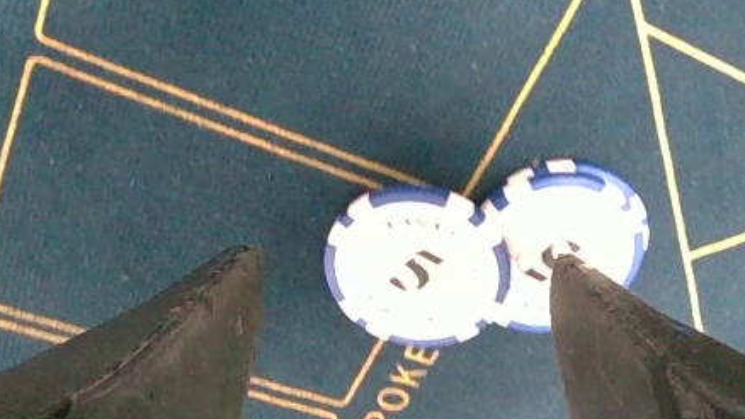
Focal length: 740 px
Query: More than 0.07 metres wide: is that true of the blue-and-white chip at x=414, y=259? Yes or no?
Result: no
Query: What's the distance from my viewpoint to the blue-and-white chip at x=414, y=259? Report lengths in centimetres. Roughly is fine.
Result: About 16 centimetres.
